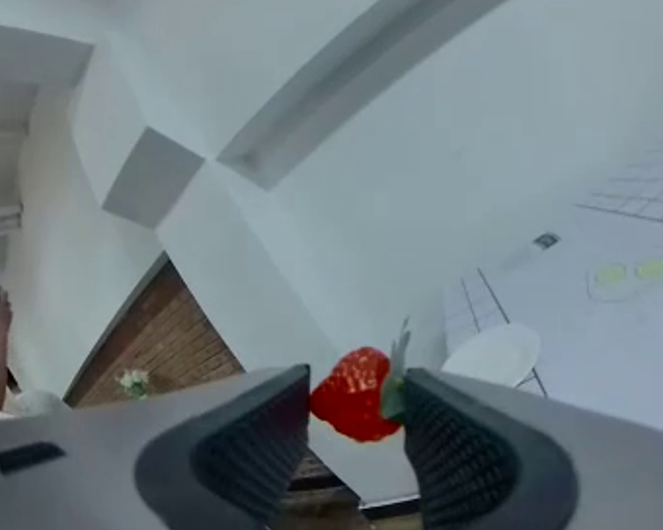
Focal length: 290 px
checking depth order, the plate @ (x=492, y=353) or the strawberry @ (x=357, y=394) nearer the camera? Tell me briefly.
The strawberry is in front.
Range to the spot at pixel (x=233, y=180)? Tell me briefly.
Estimated at 34.2 inches.
Who is nearer to the camera, the spot at pixel (x=219, y=63) or the spot at pixel (x=572, y=221)? Tell me briefly.
It's the spot at pixel (x=572, y=221).
distance camera the spot at pixel (x=233, y=10)
Tell me briefly.
The camera is 26.6 inches from the spot at pixel (x=233, y=10).
Measure the straight-line distance from the strawberry @ (x=357, y=394) to the plate @ (x=492, y=353). Tell me briefly.
14.6 inches
Now determine: the spot at pixel (x=110, y=238) or the spot at pixel (x=624, y=242), which is farther from the camera? Tell me briefly.
Farther: the spot at pixel (x=110, y=238)
